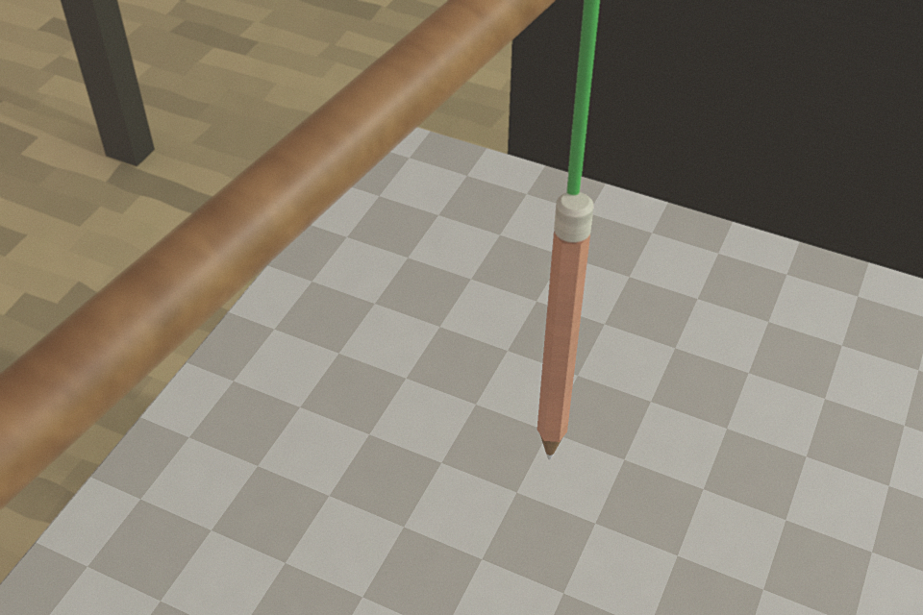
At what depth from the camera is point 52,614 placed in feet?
1.767

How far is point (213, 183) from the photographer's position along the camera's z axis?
81.93 inches

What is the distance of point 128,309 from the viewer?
0.125 metres

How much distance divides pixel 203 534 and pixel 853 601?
32.0 centimetres

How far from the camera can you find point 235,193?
0.449 feet

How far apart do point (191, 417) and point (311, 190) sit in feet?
1.642

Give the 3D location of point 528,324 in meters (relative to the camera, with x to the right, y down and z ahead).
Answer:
(0.039, 0.010, 0.666)

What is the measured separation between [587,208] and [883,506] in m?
0.416

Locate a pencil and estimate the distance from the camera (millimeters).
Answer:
(563,315), 253 millimeters

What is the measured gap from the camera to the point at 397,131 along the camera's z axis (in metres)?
0.152

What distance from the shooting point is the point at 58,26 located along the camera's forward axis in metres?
2.429

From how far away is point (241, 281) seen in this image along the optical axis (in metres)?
0.135

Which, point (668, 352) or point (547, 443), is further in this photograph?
point (668, 352)

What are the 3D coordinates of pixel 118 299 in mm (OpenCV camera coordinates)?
(-38, -1, 125)

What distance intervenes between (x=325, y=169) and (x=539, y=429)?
15.8 centimetres

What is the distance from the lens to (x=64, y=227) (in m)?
1.999

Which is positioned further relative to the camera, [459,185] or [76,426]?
[459,185]

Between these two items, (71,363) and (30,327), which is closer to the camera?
(71,363)
